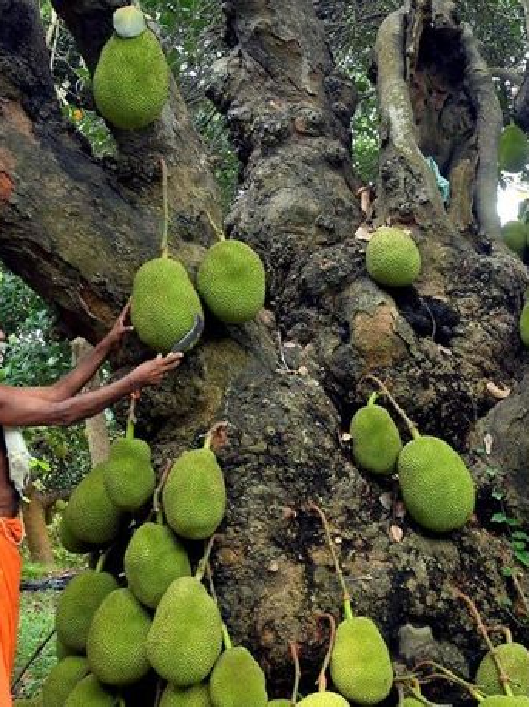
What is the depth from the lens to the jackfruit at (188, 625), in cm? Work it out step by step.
Edges: (184, 577), (184, 686)
Real span across the line of sight: about 22.1 cm
Span in pixels = 686 - 577 = 109 px
Focal length: about 930 px
Depth = focal length * real span / span in pixels = 930 * 22.1 / 109 = 188.6 cm
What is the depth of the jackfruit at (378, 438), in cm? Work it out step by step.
Edges: (374, 402), (374, 475)
Real span across the line of sight: about 18.0 cm
Span in pixels = 475 - 402 = 73 px
Depth = focal length * real span / span in pixels = 930 * 18.0 / 73 = 229.3 cm
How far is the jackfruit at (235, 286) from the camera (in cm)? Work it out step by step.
Edges: (230, 239), (230, 323)
Real span across the line of sight: about 20.6 cm
Span in pixels = 323 - 239 = 84 px
Depth = focal length * real span / span in pixels = 930 * 20.6 / 84 = 228.1 cm
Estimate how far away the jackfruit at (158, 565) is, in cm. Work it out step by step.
Edges: (128, 587), (178, 539)
Real span across the line of sight: about 15.0 cm
Span in pixels = sqrt((178 - 128)^2 + (587 - 539)^2) = 69 px
Depth = focal length * real span / span in pixels = 930 * 15.0 / 69 = 202.2 cm
